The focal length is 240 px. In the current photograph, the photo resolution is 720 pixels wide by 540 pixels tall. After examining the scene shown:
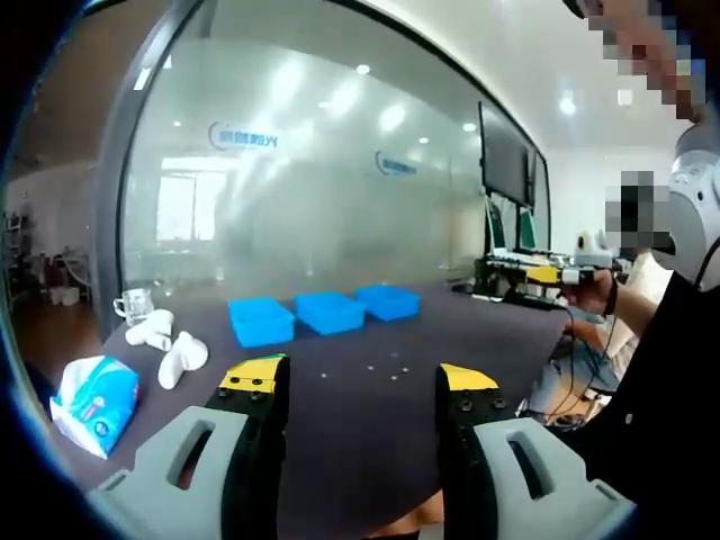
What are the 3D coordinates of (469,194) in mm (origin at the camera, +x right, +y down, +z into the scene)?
(636, -420, 1338)

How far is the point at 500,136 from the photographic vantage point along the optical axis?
0.829 m

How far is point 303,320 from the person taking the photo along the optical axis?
0.558m

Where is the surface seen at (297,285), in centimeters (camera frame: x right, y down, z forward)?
(-23.4, 7.8, 78.8)

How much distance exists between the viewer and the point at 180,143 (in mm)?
495

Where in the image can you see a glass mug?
(134, 303)

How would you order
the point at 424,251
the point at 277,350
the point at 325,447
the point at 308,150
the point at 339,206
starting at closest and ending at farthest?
the point at 325,447 < the point at 277,350 < the point at 308,150 < the point at 339,206 < the point at 424,251

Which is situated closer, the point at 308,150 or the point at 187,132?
the point at 187,132

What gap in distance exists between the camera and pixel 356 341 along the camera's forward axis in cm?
46.1

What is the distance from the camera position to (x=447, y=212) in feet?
3.975

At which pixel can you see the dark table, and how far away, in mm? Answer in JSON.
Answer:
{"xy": [371, 439], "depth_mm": 200}

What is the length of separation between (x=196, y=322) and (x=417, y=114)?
126.2cm

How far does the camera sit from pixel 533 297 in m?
0.678

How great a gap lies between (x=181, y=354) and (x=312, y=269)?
567 millimetres

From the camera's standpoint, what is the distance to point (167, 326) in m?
0.355

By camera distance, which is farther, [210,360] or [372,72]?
[372,72]

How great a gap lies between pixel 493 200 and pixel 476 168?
0.437 metres

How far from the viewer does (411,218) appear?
3.472 feet

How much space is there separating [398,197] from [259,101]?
0.687m
